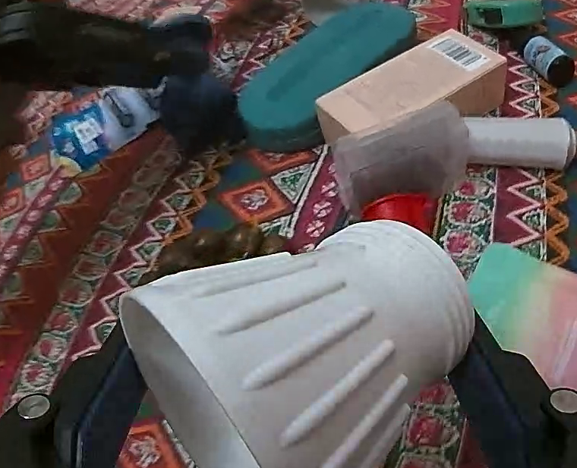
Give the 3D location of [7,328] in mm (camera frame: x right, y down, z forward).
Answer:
(-196, 71, 283)

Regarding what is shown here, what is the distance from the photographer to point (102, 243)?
0.309 meters

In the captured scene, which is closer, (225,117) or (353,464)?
(353,464)

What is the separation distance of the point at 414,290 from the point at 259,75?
272 mm

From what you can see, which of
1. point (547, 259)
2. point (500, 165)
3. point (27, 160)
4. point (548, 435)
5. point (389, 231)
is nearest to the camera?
point (548, 435)

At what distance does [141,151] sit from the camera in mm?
364

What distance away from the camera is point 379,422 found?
0.084m

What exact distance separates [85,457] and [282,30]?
0.430 metres

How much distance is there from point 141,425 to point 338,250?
179mm

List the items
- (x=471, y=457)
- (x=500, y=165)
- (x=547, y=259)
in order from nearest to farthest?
(x=471, y=457) < (x=547, y=259) < (x=500, y=165)

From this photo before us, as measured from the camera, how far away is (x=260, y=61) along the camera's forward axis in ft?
1.313

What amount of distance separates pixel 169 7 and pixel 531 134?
1.527ft

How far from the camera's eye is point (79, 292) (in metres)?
0.288

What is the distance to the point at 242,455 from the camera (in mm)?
109

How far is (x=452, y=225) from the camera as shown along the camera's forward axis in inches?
10.01

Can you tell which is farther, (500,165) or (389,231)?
(500,165)

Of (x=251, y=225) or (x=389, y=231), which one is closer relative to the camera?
(x=389, y=231)

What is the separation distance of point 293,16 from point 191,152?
0.661 feet

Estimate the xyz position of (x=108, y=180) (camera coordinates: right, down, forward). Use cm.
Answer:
(-14.3, -4.0, 35.0)

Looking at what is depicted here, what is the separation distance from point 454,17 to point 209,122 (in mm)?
246

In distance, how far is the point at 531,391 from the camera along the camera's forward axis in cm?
7.9

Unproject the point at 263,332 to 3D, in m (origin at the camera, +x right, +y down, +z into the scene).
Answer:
(-0.004, 0.017, 0.079)

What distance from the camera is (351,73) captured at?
1.032ft
